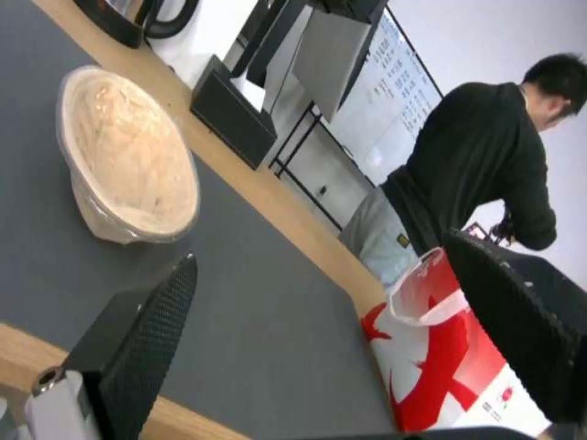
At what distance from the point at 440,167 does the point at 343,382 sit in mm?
960

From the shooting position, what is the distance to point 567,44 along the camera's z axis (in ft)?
9.072

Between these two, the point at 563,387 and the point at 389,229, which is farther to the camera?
the point at 389,229

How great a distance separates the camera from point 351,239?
4.655ft

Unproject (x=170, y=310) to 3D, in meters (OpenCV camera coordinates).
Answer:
(-0.039, 0.020, 0.095)

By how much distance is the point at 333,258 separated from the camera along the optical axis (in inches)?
34.53

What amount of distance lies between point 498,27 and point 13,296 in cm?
356.7

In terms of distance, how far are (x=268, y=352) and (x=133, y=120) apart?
286 mm

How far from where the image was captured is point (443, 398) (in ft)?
1.655

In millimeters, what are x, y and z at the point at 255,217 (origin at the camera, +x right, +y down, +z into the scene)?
(-76, -14, 616)

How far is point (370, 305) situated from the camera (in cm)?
89.7

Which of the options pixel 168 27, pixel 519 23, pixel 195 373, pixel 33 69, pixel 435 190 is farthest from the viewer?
pixel 519 23

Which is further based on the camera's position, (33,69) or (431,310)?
(431,310)

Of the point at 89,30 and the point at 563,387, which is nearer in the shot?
the point at 563,387

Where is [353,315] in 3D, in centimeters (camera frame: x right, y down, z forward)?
(14.9, 16.3, 72.1)

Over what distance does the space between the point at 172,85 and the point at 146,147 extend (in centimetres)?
36.2

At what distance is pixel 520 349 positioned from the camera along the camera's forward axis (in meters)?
0.083

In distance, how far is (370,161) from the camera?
10.417 feet

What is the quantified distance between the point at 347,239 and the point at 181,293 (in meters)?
1.380

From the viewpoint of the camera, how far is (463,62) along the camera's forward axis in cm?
279.6

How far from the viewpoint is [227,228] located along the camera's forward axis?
505 millimetres

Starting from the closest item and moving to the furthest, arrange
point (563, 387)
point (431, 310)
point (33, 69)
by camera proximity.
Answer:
point (563, 387) → point (33, 69) → point (431, 310)

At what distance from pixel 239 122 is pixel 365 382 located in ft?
1.675
